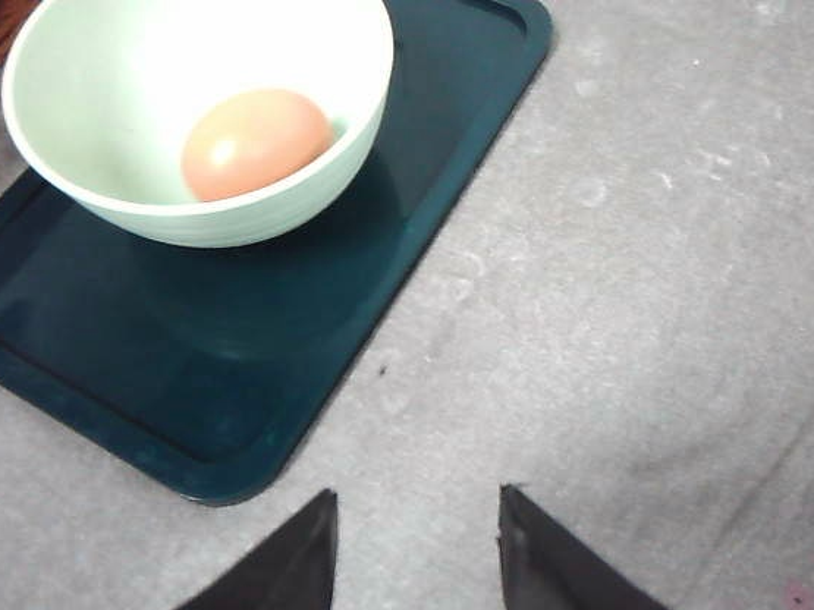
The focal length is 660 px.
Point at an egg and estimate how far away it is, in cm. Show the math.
Pixel: (255, 142)
Edge pixels: (184, 174), (319, 107)
Span in the image = sqrt((319 - 184)^2 + (174 - 107)^2) = 151 px
True span ≈ 5.7 cm
Depth = focal length * true span / span in the image = 660 * 5.7 / 151 = 24.9 cm
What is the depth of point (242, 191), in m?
0.242
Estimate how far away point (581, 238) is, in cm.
27.0
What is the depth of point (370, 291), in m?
0.257
